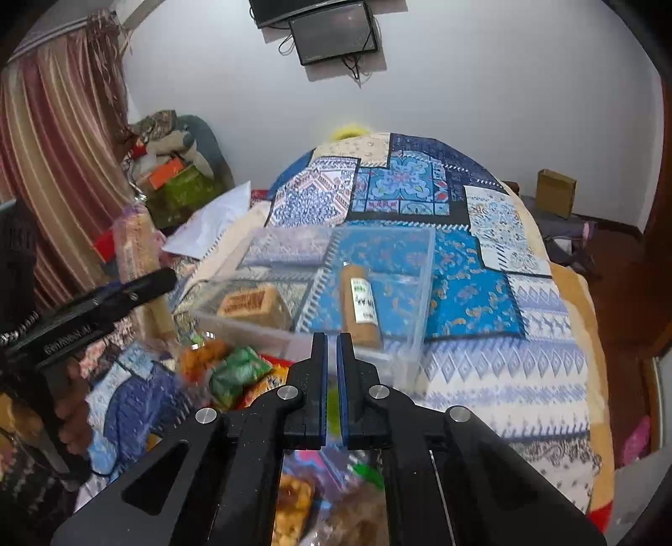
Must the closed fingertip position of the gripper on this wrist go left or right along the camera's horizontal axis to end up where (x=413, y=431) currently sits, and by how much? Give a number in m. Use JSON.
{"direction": "right", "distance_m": 0.023}

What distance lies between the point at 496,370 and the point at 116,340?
3.254 ft

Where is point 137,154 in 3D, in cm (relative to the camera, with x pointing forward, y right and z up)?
(139.0, -143.4, 93.6)

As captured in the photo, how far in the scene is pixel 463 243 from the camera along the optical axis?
1.139ft

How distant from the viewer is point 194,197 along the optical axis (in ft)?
4.744

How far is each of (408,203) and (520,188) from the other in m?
1.198

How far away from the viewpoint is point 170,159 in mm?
1326

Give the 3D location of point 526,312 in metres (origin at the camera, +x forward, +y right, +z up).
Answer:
(0.232, 0.228, -0.038)

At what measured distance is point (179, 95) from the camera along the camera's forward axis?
1.255 metres

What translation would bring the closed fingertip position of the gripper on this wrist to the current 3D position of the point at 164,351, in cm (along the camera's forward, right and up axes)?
(3.0, -12.1, -1.7)

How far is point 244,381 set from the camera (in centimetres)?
22.1

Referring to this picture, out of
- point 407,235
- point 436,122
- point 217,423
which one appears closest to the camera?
point 217,423

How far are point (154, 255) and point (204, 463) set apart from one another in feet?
0.524

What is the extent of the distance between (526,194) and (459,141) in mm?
517

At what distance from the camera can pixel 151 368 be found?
1.049 ft

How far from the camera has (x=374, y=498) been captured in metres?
0.148

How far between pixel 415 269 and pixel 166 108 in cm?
207.9

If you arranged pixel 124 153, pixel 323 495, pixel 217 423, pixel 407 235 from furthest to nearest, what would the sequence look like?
pixel 124 153, pixel 407 235, pixel 323 495, pixel 217 423

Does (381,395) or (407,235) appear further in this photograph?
(407,235)

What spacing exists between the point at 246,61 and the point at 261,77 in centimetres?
14.8

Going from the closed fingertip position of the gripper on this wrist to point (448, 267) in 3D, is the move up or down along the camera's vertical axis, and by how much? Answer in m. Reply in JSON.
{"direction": "up", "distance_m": 0.051}

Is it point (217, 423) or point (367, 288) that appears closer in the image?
point (217, 423)

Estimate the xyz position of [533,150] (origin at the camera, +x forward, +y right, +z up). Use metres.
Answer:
(0.926, 1.089, 0.684)

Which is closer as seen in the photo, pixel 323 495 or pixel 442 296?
pixel 323 495

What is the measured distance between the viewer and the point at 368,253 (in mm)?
369

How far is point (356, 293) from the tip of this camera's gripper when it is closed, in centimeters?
15.0

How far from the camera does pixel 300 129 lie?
4.300 ft
